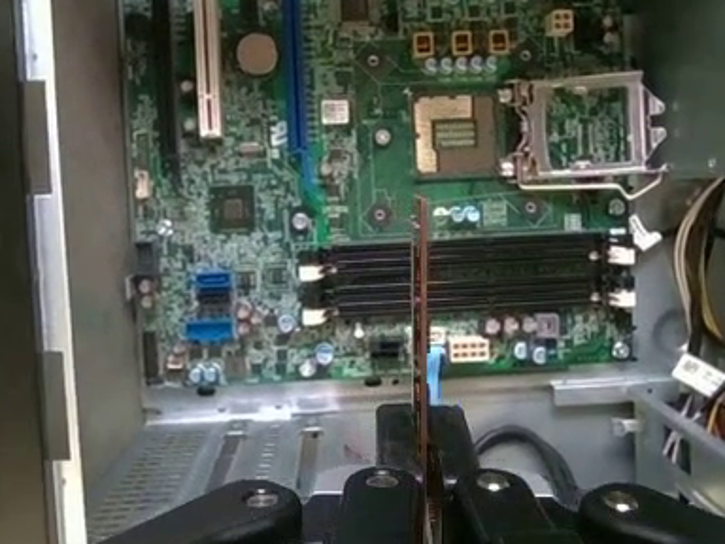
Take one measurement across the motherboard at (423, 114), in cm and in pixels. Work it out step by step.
Real span ~ 24.5 cm
Edge pixels: (129, 123), (631, 108)
Span in the image = sqrt((631 - 129)**2 + (123 - 108)**2) = 502 px
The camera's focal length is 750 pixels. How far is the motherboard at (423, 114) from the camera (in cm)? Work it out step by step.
Depth = focal length * real span / span in the image = 750 * 24.5 / 502 = 36.6 cm
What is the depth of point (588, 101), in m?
0.370
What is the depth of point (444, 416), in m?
0.165
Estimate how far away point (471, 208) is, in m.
0.366
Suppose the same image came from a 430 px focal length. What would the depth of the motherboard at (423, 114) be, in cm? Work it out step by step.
Depth = focal length * real span / span in the image = 430 * 24.5 / 502 = 21.0 cm
